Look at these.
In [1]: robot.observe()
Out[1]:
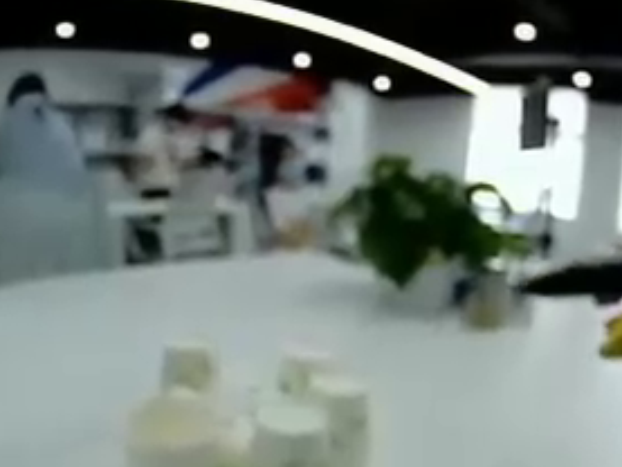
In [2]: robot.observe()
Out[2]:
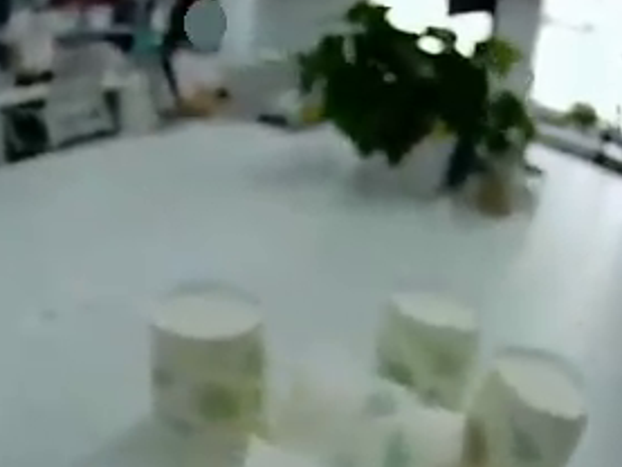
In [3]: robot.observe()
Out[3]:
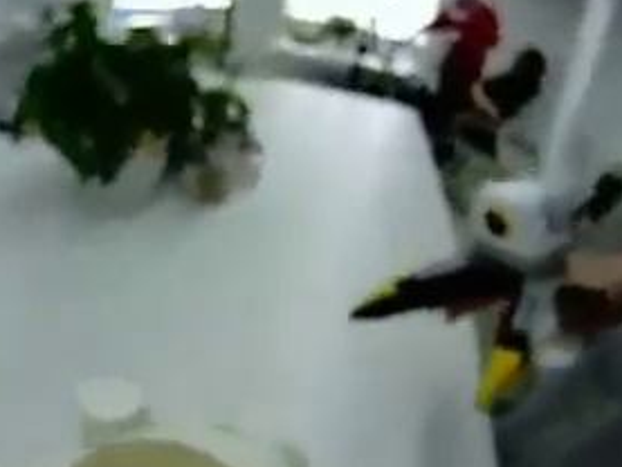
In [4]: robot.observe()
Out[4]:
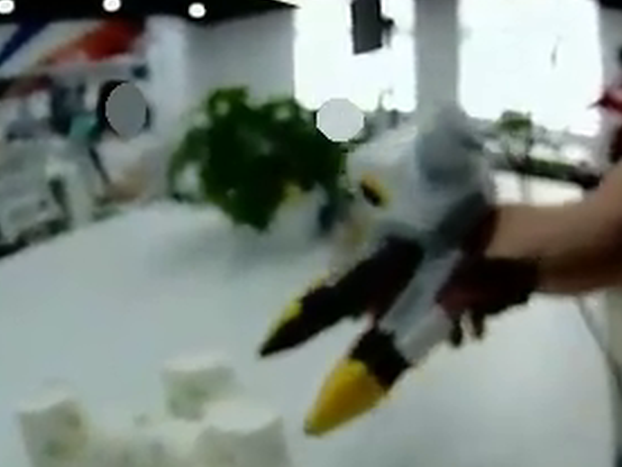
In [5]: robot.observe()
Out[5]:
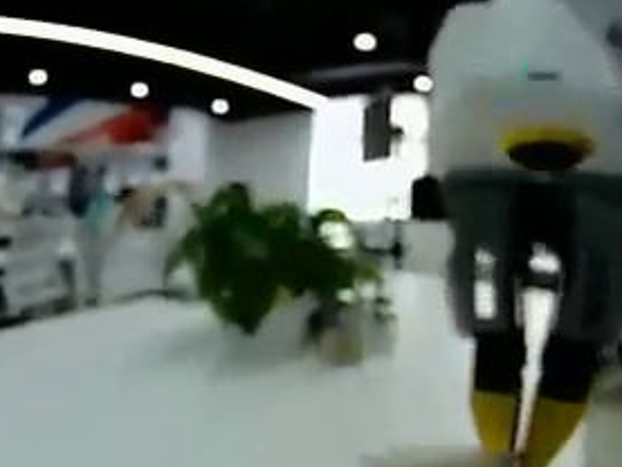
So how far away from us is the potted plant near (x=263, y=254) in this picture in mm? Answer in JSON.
{"result_mm": 765}

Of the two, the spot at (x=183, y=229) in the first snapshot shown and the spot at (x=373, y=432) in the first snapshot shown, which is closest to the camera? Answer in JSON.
{"result": "spot at (x=373, y=432) in the first snapshot shown"}

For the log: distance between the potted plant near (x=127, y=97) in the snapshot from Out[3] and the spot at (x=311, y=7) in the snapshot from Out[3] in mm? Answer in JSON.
{"result_mm": 4731}

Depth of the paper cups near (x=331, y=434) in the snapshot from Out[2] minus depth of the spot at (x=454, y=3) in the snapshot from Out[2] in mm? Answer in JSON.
{"result_mm": -1886}

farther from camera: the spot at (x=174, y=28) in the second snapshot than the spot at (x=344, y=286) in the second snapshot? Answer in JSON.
{"result": true}

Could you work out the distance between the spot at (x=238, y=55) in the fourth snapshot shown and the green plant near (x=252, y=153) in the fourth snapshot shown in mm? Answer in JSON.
{"result_mm": 5674}

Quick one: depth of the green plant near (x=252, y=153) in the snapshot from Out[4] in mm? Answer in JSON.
{"result_mm": 747}

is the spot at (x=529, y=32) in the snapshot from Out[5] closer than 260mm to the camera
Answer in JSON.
{"result": true}

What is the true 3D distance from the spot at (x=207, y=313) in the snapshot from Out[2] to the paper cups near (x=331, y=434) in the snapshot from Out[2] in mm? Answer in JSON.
{"result_mm": 79}

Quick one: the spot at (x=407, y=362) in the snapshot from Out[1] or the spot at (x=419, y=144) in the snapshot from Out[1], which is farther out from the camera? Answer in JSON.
{"result": "spot at (x=419, y=144) in the snapshot from Out[1]"}

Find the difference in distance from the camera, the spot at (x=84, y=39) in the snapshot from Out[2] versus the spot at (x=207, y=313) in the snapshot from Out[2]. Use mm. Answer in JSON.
{"result_mm": 4107}

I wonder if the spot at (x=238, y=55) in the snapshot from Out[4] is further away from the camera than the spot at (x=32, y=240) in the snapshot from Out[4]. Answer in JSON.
{"result": true}

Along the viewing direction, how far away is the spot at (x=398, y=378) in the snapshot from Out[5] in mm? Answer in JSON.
{"result_mm": 768}

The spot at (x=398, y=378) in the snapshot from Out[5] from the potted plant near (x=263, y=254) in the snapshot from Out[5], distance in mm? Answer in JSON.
{"result_mm": 304}

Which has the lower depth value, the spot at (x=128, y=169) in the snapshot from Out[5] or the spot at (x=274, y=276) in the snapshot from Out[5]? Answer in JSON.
{"result": "spot at (x=274, y=276) in the snapshot from Out[5]"}

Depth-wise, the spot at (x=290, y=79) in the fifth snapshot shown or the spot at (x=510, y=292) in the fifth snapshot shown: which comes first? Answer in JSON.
{"result": "spot at (x=510, y=292) in the fifth snapshot shown"}

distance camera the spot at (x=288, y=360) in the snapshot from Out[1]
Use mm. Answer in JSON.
{"result_mm": 433}

